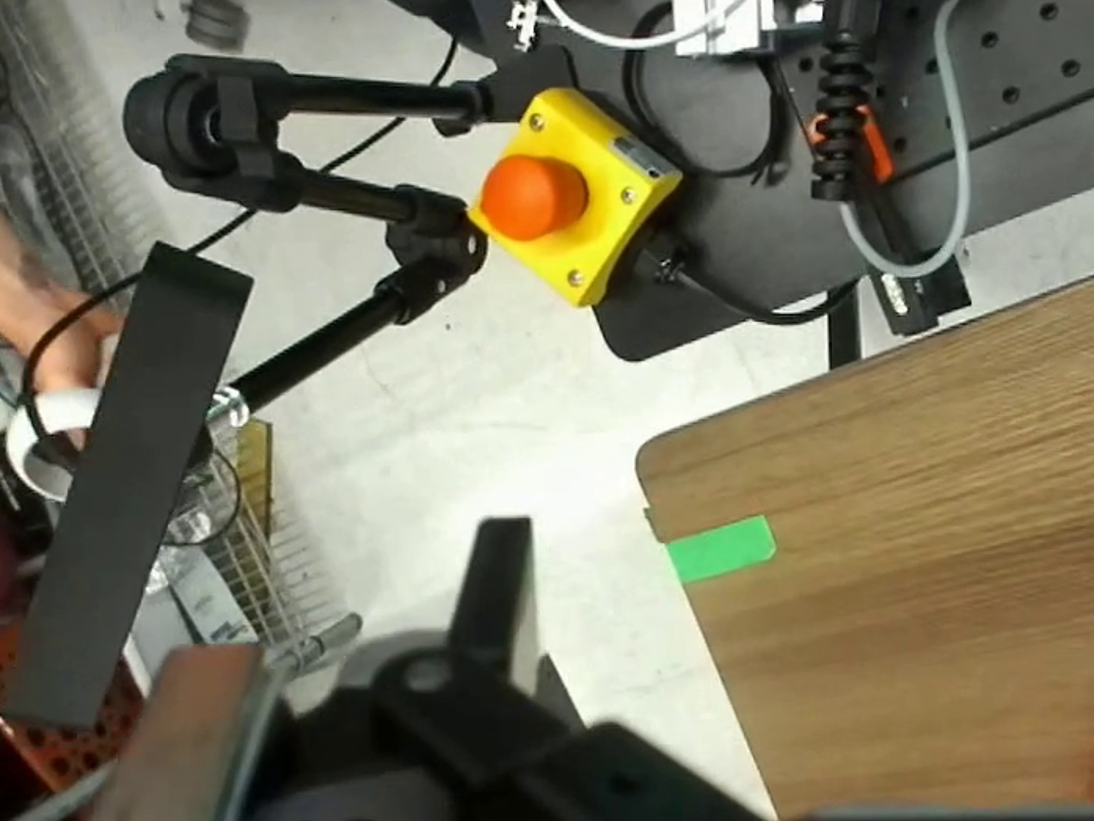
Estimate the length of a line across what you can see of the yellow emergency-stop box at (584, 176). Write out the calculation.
Real size ≈ 7.9 cm
Edge pixels: (519, 259), (623, 127)
Size in pixels = √((623 − 519)² + (259 − 127)²) = 168 px
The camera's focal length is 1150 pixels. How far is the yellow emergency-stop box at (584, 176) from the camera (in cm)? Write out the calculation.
Distance from the camera = focal length × real size / size in pixels = 1150 × 7.9 / 168 = 54.1 cm
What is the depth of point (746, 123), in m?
0.544
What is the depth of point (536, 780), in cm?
9.1
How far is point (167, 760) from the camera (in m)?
0.101
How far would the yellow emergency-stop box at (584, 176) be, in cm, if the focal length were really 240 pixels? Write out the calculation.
Distance from the camera = focal length × real size / size in pixels = 240 × 7.9 / 168 = 11.3 cm
